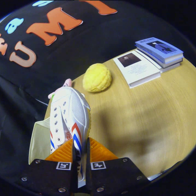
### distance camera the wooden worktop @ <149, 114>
around 28.2 centimetres

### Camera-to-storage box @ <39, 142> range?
around 31.4 centimetres

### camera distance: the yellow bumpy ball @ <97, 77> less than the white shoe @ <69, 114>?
no

